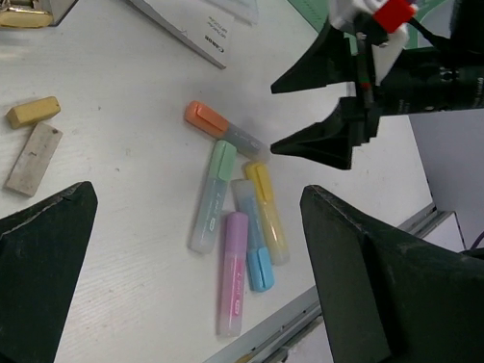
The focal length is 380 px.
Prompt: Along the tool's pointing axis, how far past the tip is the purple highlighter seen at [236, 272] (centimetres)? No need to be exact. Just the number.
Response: 6

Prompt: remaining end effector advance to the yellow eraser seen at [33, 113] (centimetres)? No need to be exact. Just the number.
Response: 11

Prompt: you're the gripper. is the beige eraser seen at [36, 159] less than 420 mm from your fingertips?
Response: Yes.

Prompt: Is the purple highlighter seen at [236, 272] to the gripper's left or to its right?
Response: right

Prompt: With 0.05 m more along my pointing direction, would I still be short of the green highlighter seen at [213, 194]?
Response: Yes.

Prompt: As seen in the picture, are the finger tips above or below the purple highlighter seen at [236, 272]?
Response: Above.

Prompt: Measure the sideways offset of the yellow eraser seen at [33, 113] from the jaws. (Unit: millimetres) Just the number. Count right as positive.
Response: -123

